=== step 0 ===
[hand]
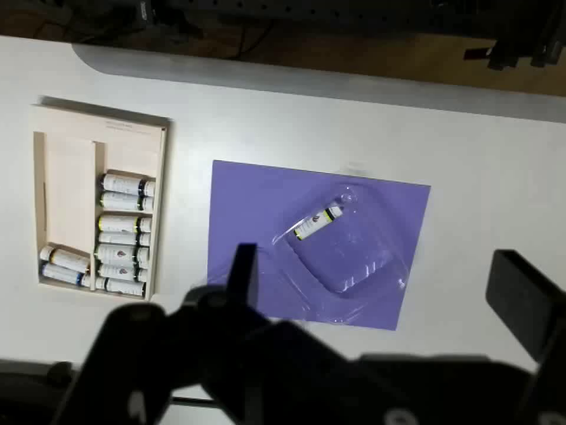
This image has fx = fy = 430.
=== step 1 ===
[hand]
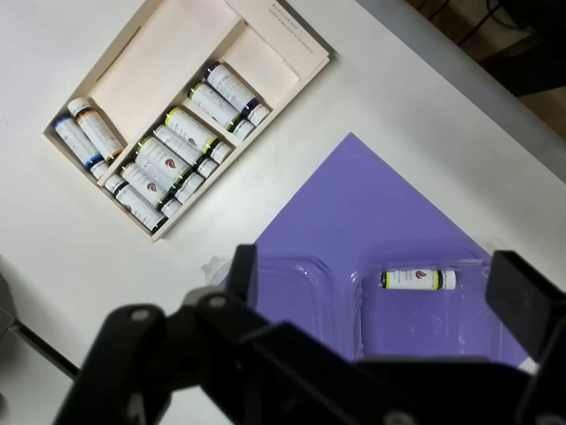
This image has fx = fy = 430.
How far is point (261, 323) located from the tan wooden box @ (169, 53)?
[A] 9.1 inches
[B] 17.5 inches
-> [B] 17.5 inches
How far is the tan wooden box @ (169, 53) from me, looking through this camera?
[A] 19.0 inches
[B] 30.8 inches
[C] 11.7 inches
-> [A] 19.0 inches
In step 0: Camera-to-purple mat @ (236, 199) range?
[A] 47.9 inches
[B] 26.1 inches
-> [B] 26.1 inches
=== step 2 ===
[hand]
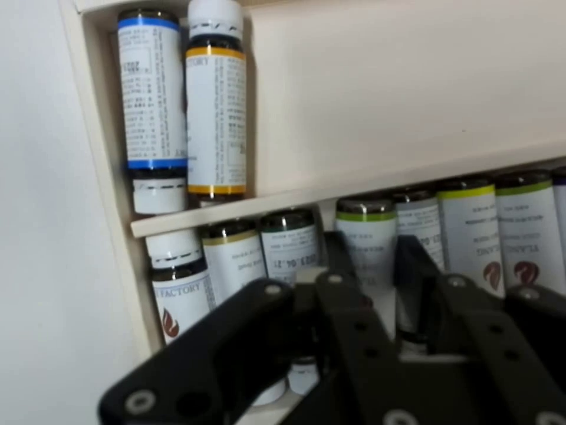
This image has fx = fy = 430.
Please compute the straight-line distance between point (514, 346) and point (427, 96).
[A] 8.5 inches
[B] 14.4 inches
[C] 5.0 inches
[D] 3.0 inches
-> [C] 5.0 inches
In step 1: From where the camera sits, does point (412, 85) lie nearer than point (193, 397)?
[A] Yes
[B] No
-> [A] Yes
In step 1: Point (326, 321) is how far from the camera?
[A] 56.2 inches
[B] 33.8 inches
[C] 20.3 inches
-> [C] 20.3 inches
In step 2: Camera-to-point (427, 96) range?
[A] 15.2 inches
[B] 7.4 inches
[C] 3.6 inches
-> [B] 7.4 inches
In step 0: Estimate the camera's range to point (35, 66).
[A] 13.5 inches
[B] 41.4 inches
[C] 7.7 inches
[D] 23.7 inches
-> [D] 23.7 inches
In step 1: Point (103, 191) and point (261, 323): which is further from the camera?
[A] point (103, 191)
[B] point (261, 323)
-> [A] point (103, 191)
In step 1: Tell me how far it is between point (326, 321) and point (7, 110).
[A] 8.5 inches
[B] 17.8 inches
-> [B] 17.8 inches
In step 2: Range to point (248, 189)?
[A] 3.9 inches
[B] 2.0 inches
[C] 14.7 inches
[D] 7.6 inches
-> [D] 7.6 inches
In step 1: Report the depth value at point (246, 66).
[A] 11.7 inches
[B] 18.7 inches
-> [B] 18.7 inches
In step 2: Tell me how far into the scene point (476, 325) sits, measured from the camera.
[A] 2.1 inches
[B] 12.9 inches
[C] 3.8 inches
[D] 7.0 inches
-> [C] 3.8 inches
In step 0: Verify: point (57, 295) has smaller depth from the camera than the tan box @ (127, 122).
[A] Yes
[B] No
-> [B] No
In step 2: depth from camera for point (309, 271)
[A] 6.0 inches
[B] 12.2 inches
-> [A] 6.0 inches
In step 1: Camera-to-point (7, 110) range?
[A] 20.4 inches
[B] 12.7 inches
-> [A] 20.4 inches
